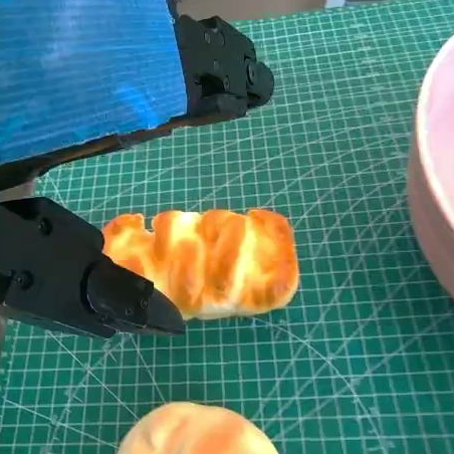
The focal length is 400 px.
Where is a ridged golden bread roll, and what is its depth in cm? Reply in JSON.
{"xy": [203, 260], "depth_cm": 20.3}
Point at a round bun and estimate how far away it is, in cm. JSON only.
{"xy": [196, 439], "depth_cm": 16.8}
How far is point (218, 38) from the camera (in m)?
0.106
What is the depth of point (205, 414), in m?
0.178
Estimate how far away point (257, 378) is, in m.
0.212
